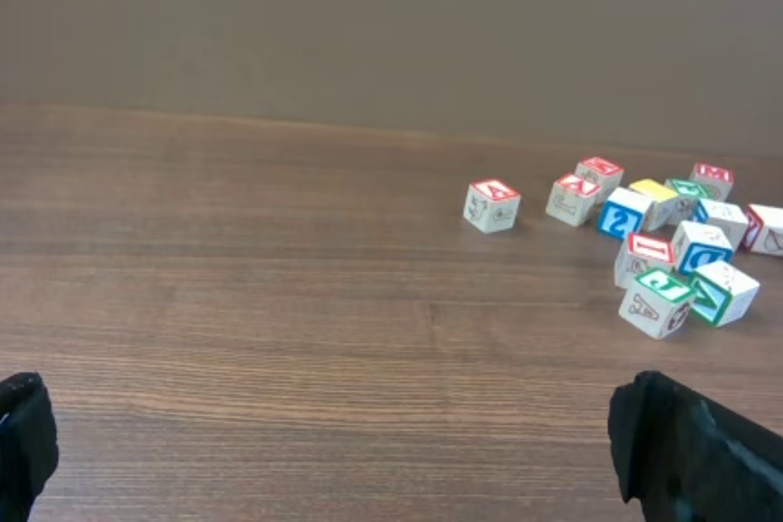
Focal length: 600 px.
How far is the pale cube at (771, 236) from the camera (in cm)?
48.3
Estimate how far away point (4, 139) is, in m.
0.54
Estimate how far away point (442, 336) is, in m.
0.36
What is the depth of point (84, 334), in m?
0.34
